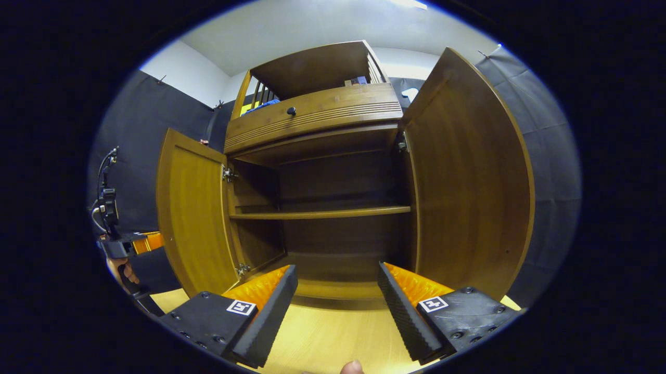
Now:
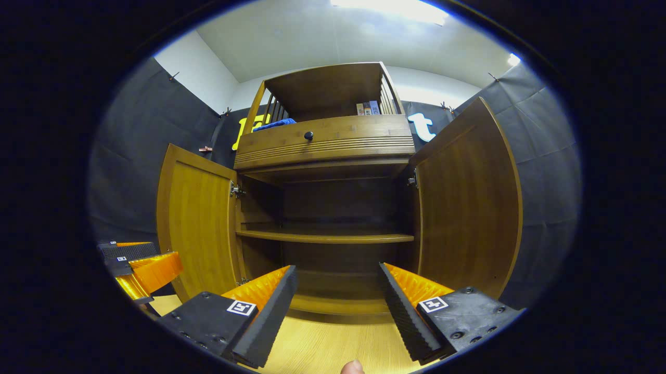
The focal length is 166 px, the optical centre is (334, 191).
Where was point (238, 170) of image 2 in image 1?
[228, 153]
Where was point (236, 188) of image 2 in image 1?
[227, 171]
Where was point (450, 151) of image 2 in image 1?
[435, 106]
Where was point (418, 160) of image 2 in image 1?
[405, 122]
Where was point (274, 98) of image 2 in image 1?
[262, 85]
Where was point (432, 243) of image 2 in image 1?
[429, 211]
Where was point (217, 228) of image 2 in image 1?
[210, 212]
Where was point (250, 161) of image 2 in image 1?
[238, 144]
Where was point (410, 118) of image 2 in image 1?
[403, 93]
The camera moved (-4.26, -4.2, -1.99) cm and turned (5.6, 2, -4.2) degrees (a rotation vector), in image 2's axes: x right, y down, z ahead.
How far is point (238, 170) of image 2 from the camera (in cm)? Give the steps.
Same point in image 1: (228, 153)
Lens distortion: too large to triangulate
Estimated depth: about 48.4 cm
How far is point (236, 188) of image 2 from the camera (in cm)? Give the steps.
Same point in image 1: (227, 171)
Lens distortion: too large to triangulate
Estimated depth: about 47.6 cm
